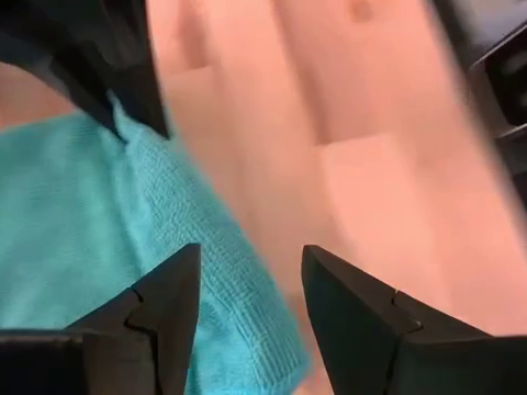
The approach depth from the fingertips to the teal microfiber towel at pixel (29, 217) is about 54 millimetres.
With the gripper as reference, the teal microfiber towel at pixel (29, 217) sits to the left.
